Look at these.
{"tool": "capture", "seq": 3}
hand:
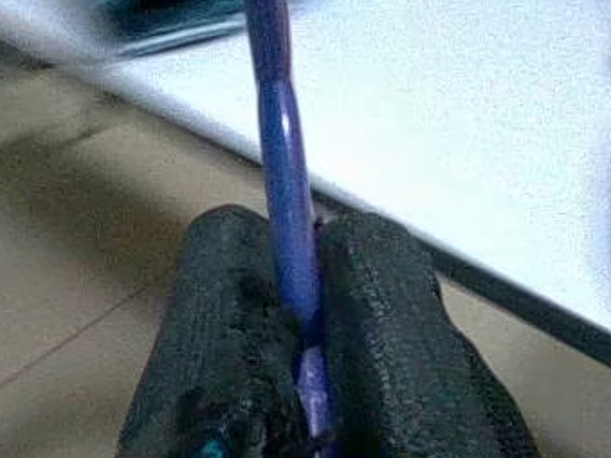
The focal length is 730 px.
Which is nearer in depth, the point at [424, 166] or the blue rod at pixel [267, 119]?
the blue rod at pixel [267, 119]
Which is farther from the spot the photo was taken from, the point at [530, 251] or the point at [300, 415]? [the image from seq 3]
the point at [530, 251]
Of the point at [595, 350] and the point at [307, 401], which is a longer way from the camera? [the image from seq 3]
the point at [595, 350]
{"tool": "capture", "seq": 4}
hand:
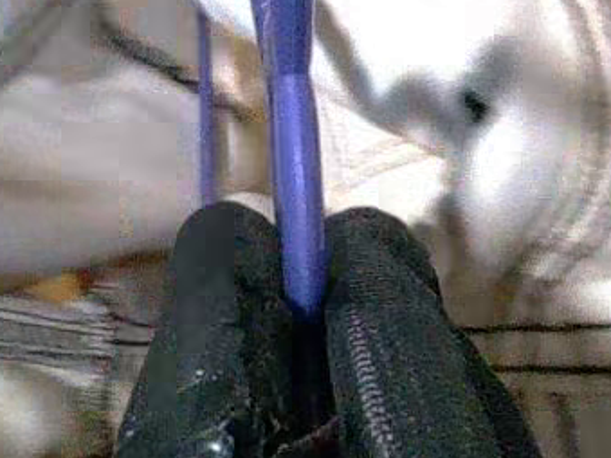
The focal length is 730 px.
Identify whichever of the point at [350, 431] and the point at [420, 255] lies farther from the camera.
the point at [420, 255]
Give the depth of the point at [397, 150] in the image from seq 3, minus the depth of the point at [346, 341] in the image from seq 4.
295 millimeters
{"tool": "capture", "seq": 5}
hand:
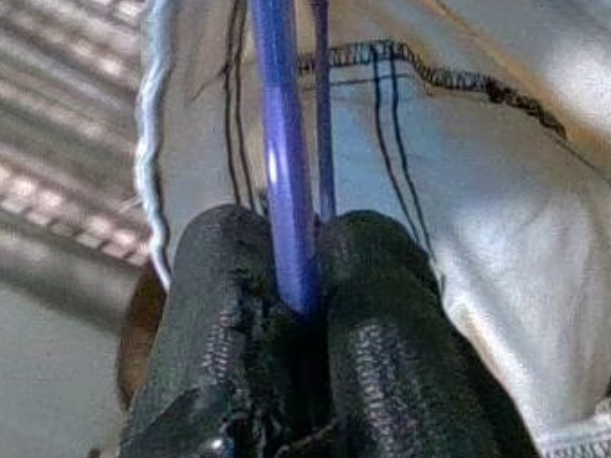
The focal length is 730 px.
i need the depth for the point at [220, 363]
64 millimeters
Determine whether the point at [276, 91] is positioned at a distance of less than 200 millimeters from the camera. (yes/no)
yes
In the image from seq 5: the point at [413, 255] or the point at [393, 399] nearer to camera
the point at [393, 399]
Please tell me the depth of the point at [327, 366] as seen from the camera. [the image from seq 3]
72 millimeters
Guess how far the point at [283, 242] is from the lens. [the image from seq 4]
81 millimeters
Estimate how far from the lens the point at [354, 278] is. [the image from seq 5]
77 millimeters
